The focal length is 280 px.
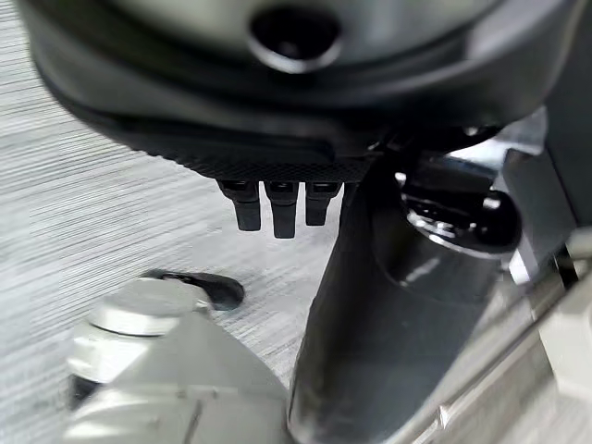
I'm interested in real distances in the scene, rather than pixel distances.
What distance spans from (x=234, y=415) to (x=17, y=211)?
58.0cm

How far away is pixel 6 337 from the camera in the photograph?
0.455 m

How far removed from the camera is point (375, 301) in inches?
2.64

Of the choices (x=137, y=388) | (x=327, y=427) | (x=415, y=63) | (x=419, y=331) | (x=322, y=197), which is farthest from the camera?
(x=137, y=388)

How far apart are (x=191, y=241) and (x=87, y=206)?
189 millimetres

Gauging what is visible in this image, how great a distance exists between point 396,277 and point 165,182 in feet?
2.002

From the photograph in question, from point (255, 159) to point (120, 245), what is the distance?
57.6cm

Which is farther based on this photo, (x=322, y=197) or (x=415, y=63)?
(x=322, y=197)

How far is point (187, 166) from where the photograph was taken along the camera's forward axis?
0.264ft

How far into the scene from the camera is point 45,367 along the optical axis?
1.547 feet

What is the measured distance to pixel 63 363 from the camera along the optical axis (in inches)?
18.95

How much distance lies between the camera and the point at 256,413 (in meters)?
0.164

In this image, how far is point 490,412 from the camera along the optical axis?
2.664ft

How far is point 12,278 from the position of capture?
1.533 feet

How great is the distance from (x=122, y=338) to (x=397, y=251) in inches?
11.27

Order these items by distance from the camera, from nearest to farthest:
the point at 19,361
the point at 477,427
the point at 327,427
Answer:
the point at 327,427 < the point at 19,361 < the point at 477,427

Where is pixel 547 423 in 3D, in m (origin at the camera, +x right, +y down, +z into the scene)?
(0.783, 0.626, 0.914)

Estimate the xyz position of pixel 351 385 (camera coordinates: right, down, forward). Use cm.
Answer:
(1.2, 4.3, 7.9)

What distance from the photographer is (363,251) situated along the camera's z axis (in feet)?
0.220

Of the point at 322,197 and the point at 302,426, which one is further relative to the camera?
the point at 322,197

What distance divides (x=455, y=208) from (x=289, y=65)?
4.6 cm

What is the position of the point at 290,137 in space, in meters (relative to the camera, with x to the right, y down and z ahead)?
(-0.004, -0.020, 0.059)

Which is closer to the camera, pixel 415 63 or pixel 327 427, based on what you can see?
pixel 415 63
